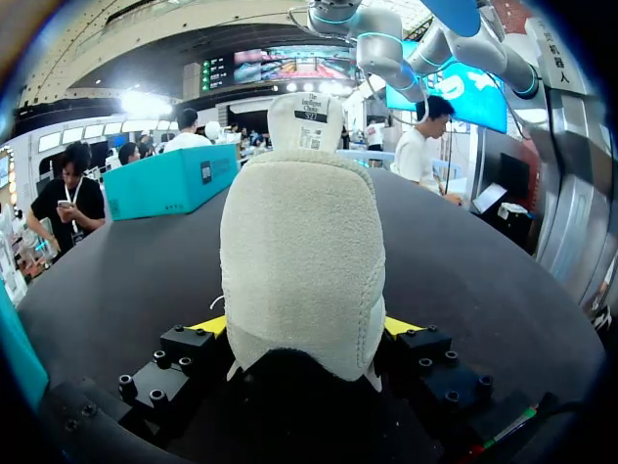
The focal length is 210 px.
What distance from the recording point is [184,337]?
6.5cm

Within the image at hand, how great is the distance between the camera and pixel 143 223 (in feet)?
1.137

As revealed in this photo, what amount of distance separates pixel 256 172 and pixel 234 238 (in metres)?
0.023

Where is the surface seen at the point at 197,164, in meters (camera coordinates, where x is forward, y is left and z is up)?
(0.401, 0.252, 0.153)

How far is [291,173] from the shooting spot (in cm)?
6.4

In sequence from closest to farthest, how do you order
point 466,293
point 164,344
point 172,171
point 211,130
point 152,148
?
point 164,344 < point 466,293 < point 172,171 < point 152,148 < point 211,130

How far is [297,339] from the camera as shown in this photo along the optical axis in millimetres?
62

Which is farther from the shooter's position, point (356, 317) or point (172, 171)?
point (172, 171)

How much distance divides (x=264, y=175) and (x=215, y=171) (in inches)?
20.68

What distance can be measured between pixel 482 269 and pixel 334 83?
6805mm

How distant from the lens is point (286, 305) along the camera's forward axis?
62mm

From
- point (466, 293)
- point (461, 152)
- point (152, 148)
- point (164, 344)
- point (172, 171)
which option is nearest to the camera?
point (164, 344)

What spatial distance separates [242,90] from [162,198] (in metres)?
6.822

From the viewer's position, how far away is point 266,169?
65 mm

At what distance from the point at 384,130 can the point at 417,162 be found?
417.4cm

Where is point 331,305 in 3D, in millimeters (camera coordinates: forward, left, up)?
(62, -7, -23)

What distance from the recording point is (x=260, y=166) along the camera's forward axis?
66 millimetres

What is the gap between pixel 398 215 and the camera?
1.173 ft

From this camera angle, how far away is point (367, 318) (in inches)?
2.54

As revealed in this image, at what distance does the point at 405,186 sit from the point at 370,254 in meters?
0.624

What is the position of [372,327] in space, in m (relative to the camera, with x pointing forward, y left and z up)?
(0.067, -0.023, -0.034)

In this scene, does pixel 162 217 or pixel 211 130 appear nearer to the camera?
pixel 162 217

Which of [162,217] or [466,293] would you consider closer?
[466,293]
